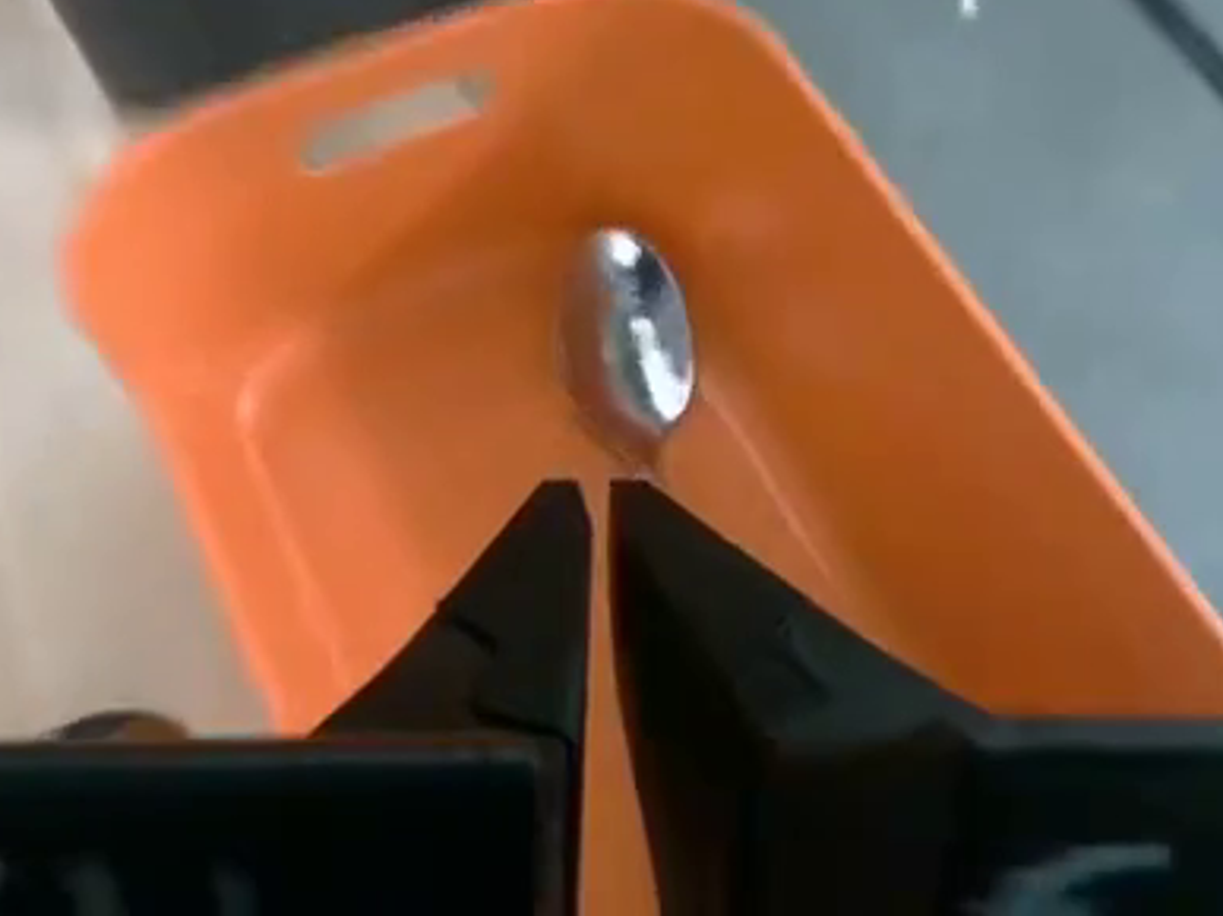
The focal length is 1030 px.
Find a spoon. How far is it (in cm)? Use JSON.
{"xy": [627, 336], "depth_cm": 23.9}
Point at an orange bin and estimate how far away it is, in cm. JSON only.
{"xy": [327, 238], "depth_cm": 23.0}
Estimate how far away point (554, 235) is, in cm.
25.8
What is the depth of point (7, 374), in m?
0.247
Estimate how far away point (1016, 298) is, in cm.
127.4
